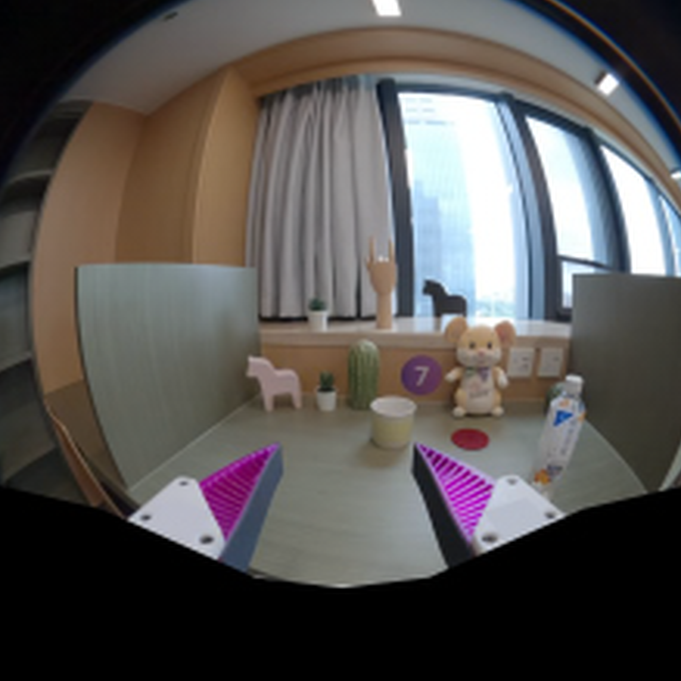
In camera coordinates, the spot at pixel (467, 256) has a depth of 1221 mm.
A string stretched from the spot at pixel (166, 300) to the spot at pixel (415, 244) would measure 1138 mm.
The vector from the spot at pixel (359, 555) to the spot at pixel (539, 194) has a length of 1585 mm.
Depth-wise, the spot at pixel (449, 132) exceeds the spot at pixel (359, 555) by 817 mm.
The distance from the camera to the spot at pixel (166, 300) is 461 mm.
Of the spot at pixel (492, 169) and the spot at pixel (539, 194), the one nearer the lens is the spot at pixel (539, 194).
